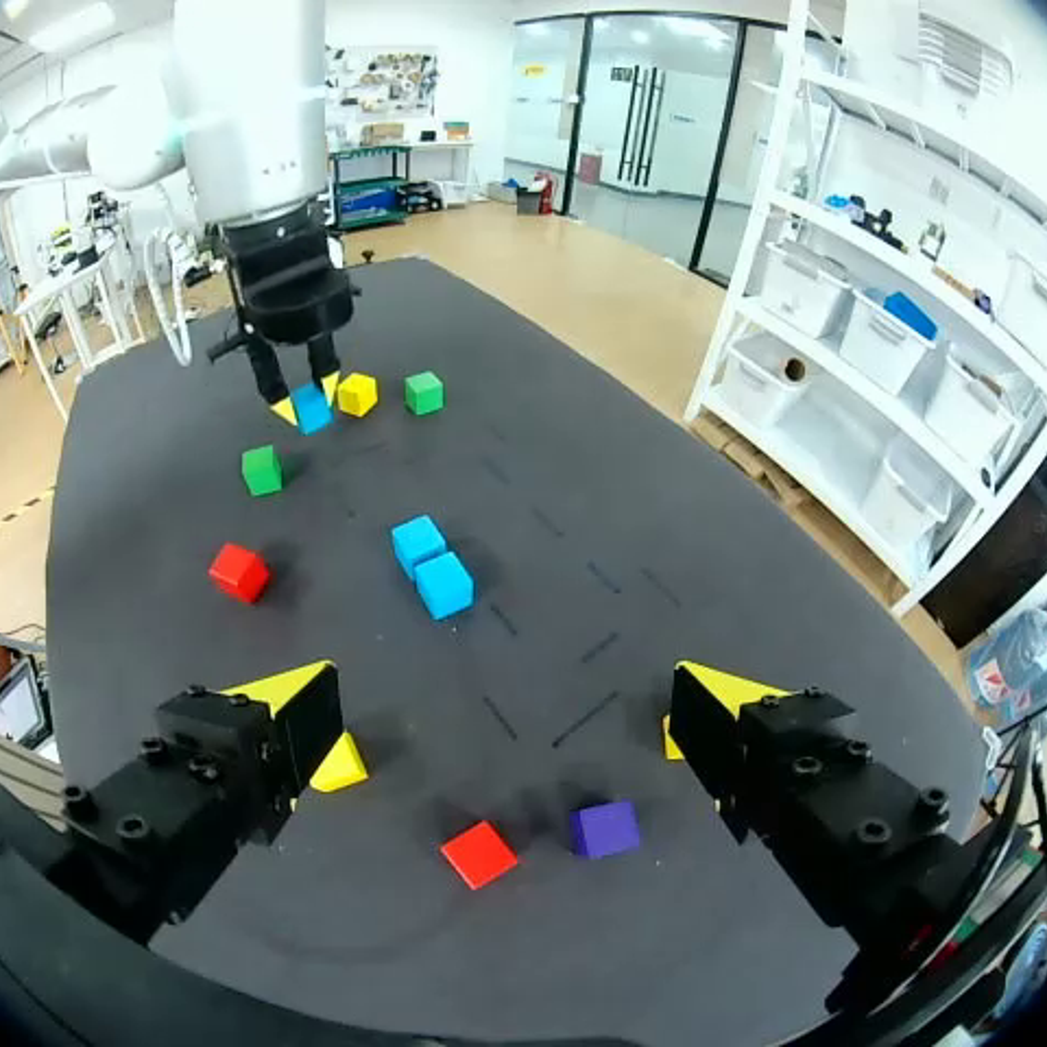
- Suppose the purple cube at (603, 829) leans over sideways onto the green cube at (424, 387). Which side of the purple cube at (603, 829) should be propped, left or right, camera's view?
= left
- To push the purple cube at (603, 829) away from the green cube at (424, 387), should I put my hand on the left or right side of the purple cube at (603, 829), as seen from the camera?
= left
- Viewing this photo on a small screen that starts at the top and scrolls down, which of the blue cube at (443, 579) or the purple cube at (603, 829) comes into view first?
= the blue cube
